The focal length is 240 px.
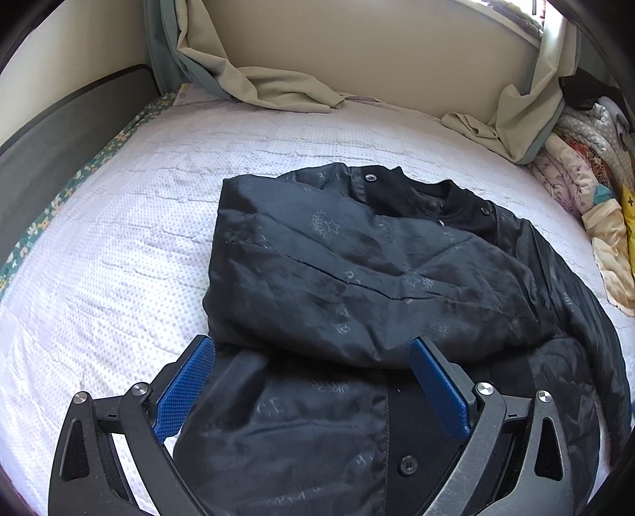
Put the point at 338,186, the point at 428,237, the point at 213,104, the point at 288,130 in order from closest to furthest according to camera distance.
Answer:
the point at 428,237 → the point at 338,186 → the point at 288,130 → the point at 213,104

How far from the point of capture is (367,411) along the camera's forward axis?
15.1 centimetres

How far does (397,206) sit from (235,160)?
277 mm

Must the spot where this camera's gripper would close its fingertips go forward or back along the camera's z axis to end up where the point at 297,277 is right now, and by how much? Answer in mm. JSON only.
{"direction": "forward", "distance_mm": 43}

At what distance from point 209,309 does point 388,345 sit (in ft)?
0.441

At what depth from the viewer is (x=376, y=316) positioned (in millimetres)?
174

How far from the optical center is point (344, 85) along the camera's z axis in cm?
62.3

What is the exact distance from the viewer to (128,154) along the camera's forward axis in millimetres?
422

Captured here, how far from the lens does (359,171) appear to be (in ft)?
0.992

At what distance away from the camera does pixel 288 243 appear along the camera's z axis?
0.614ft

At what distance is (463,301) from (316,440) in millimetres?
162

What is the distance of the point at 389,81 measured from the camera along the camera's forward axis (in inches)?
23.18

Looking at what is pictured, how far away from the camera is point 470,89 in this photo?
525 mm

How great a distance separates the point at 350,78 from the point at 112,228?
2.533ft

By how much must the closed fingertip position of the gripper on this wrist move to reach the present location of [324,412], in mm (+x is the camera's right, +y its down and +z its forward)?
(10, 63, 16)

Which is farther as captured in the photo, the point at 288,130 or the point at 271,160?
the point at 288,130

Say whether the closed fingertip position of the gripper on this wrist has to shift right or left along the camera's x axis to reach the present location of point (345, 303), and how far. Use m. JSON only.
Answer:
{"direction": "right", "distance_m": 0.025}

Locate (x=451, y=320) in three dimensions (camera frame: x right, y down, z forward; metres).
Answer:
(0.114, 0.041, 0.171)

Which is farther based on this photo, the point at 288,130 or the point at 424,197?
the point at 288,130

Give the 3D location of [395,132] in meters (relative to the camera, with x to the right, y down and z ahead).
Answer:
(0.201, -0.324, 0.487)

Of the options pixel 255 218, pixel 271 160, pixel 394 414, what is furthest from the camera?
pixel 271 160

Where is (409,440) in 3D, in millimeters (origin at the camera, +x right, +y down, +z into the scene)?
(72, 124, 135)

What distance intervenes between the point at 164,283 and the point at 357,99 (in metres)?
0.763

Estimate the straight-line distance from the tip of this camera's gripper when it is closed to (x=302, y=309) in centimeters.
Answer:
3.2

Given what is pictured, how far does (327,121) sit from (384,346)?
515 mm

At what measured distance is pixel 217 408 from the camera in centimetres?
13.6

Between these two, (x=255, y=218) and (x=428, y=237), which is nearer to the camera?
(x=255, y=218)
